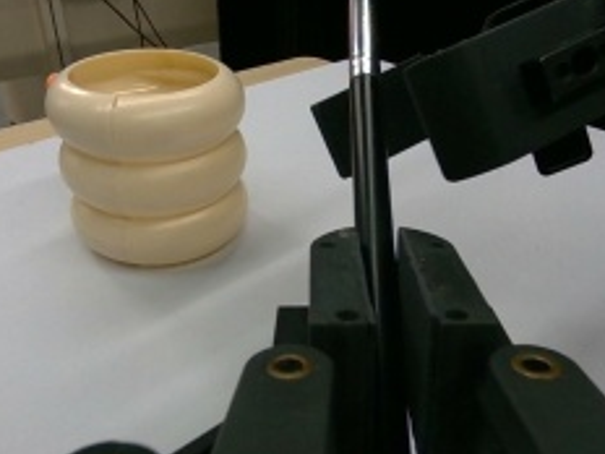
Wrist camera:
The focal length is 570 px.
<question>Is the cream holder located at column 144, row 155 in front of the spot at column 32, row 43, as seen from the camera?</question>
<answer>Yes.</answer>
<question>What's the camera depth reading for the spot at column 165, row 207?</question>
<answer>0.293 m.</answer>
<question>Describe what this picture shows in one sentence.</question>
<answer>A dark robot gripper holds a thin rod with a metallic section, near a ribbed cream container standing on a flat surface.</answer>
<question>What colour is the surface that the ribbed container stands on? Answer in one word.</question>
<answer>White</answer>
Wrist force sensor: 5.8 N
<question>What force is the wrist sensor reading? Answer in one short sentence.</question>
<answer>The wrist force sensor reads 5.8 N.</answer>
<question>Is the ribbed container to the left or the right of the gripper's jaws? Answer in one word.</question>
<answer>Left</answer>
